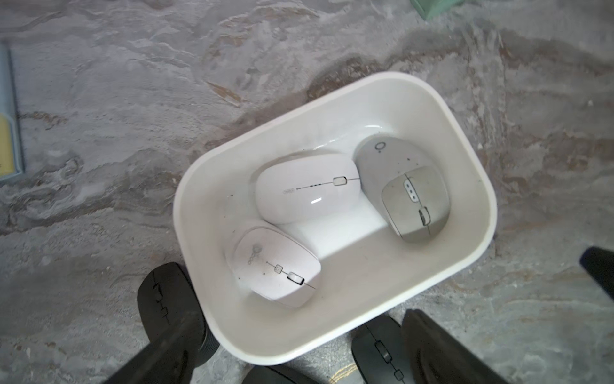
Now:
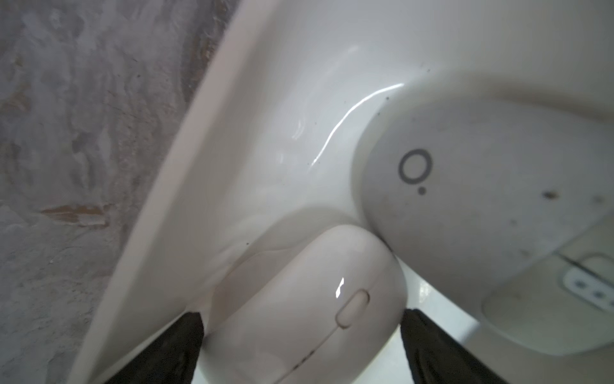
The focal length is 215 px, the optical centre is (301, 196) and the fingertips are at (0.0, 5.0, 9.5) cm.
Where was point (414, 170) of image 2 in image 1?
[379, 146]
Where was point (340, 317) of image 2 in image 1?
[335, 180]
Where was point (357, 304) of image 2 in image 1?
[341, 180]
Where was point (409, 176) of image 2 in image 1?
[377, 147]
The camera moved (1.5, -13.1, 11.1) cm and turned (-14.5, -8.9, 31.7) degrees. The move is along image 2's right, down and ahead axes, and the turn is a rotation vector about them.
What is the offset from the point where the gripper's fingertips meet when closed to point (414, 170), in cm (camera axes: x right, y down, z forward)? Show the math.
Match in image 1: (379, 146)
Lens distortion: small
Without the rotation = (379, 146) rotated by (14.5, 8.9, -31.7) degrees = (367, 29)
Parallax in y = 29 - 170 = -141 px
Pixels from centre = 29 - 196 = -167 px
Depth = (focal length · move down - pixels from centre · move ahead) / parallax = (215 · (-13.1) - (-167) · 11.1) / (-141) = (-2816.5 - (-1853.7)) / (-141) = -962.8 / (-141) = 6.8 cm
Right of the camera = (x - centre x) · depth / focal length = (414 - 301) · 6.8 / 215 = 3.6 cm
Down from the camera = (y - centre y) · depth / focal length = (170 - 196) · 6.8 / 215 = -0.8 cm
From the fingertips = (right, down, depth) - fingertips = (3.6, -0.8, 6.8) - (0.0, 5.0, 9.5) = (3.6, -5.8, -2.7) cm
Between the fingers? no
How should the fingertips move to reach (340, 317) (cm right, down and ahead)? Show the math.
Match in image 1: (335, 180)
Lens distortion: small
Without the rotation = (335, 180) rotated by (14.5, 8.9, -31.7) degrees = (341, 97)
Parallax in y = 97 - 317 = -220 px
Pixels from centre = 97 - 196 = -99 px
Depth = (focal length · move down - pixels from centre · move ahead) / parallax = (215 · (-13.1) - (-99) · 11.1) / (-220) = (-2816.5 - (-1098.9)) / (-220) = -1717.6 / (-220) = 7.8 cm
Right of the camera ≈ 1.4 cm
Down from the camera ≈ 4.1 cm
From the fingertips = (right, down, depth) - fingertips = (1.4, 4.1, 7.8) - (0.0, 5.0, 9.5) = (1.4, -0.9, -1.7) cm
Between the fingers? maybe
